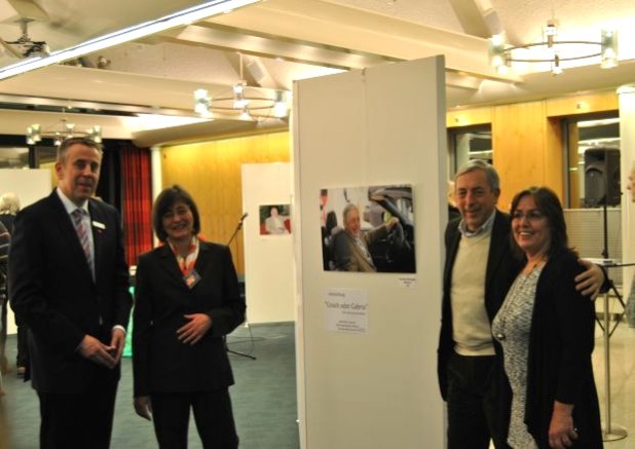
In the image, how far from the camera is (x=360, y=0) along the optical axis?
8055 millimetres

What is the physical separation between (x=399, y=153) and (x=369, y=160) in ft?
0.54

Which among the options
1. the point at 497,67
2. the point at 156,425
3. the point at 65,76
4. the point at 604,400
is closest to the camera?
the point at 156,425

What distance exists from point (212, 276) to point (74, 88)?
6855mm

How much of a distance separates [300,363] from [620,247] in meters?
7.30

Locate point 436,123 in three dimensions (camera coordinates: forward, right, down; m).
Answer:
(3.12, 0.51, -0.43)

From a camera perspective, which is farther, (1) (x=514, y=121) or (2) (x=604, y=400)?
(1) (x=514, y=121)

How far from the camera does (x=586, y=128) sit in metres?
10.4

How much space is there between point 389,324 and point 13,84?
6931 mm

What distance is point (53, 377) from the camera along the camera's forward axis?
9.50 feet

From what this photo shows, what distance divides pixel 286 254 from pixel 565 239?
22.4 feet

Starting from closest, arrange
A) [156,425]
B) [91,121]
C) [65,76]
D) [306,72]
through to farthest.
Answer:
[156,425], [65,76], [306,72], [91,121]

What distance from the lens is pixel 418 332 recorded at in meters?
3.25

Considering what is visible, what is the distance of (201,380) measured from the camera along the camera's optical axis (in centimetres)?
292

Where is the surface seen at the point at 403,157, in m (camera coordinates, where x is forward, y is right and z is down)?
(3.22, 0.38, -0.30)

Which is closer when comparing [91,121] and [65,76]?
[65,76]

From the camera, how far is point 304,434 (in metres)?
3.67

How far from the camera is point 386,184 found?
3.28 meters

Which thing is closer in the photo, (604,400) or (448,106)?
(604,400)

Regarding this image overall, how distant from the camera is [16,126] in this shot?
12.1 metres

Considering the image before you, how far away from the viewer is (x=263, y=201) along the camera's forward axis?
9227 mm

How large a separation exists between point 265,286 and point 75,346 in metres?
6.31

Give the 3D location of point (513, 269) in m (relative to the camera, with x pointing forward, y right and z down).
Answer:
(2.63, 0.71, 0.16)
